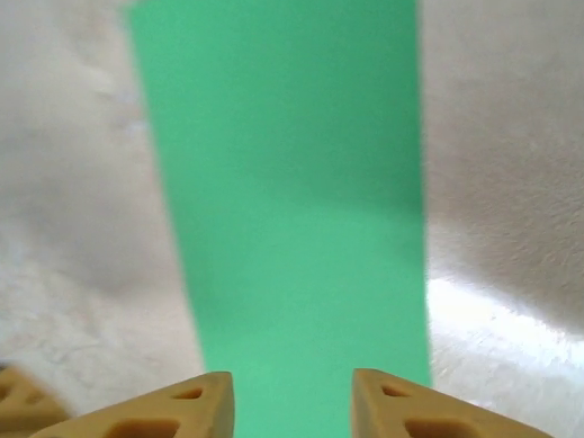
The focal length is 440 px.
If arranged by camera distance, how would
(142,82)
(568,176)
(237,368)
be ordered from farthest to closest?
(237,368)
(142,82)
(568,176)

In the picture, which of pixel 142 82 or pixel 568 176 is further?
pixel 142 82

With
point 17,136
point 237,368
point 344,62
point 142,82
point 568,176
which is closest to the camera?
point 568,176

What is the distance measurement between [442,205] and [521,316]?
0.032 m

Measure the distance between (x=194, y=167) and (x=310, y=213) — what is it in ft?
0.164

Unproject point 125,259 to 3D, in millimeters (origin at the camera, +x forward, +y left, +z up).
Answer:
(208, 79, -19)

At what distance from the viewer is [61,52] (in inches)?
7.28

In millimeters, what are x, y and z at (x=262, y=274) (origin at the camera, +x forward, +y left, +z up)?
(152, 10, -19)

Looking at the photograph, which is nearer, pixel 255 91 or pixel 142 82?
pixel 255 91

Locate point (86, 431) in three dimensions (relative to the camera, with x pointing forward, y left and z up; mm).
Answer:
(66, 31, -32)

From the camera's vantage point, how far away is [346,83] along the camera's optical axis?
0.111m

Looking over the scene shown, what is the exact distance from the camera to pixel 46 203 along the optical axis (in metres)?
0.243

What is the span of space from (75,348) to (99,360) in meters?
0.030

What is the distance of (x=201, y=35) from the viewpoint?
0.135 meters

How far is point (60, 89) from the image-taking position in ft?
0.640

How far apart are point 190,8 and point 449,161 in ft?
0.293

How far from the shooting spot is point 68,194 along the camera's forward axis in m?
0.223

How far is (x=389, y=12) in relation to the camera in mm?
99

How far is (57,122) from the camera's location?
0.673 ft

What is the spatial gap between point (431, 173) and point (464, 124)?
0.014 meters

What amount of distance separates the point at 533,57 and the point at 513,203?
0.096ft

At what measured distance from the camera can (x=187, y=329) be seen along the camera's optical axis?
0.637 ft

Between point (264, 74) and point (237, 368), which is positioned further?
point (237, 368)
